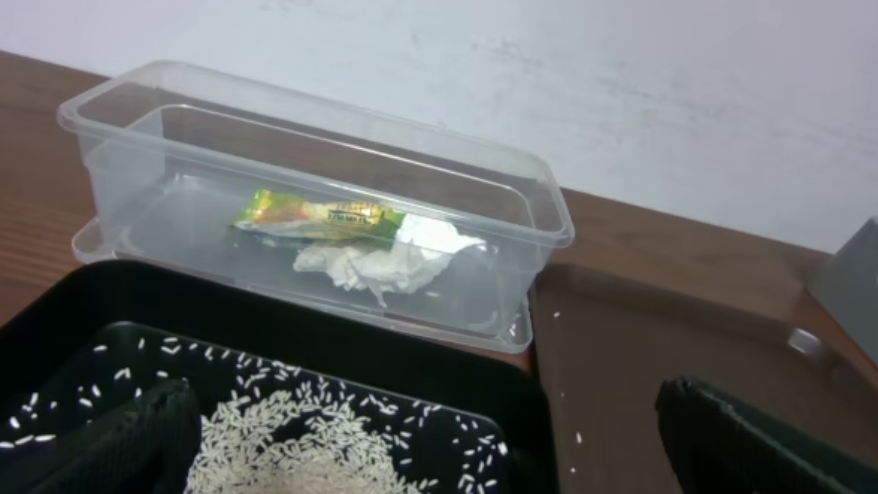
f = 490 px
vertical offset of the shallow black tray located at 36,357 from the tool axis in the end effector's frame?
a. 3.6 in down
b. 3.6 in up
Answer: a. 3.6 in down
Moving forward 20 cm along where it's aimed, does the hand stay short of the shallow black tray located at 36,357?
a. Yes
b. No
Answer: b. No
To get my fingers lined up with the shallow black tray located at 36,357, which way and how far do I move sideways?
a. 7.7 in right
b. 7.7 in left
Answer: b. 7.7 in left
